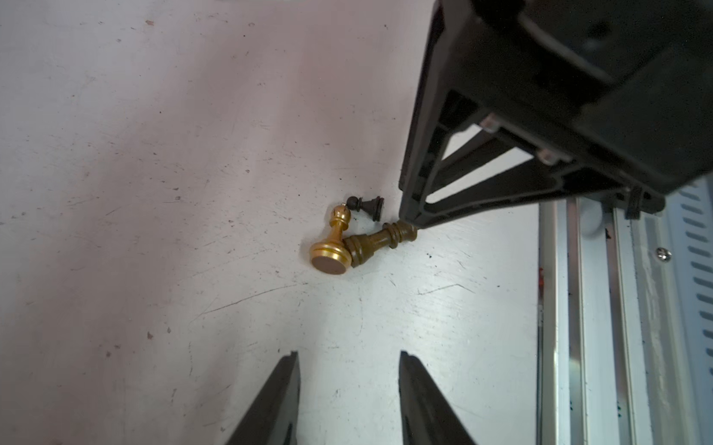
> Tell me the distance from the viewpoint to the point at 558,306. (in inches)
7.6 inches
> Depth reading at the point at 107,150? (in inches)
7.0 inches
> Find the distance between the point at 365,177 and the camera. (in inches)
7.9 inches
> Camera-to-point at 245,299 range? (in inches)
6.5 inches
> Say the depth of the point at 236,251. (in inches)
6.8 inches
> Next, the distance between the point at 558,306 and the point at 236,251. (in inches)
8.2 inches
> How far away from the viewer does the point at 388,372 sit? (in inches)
6.6 inches
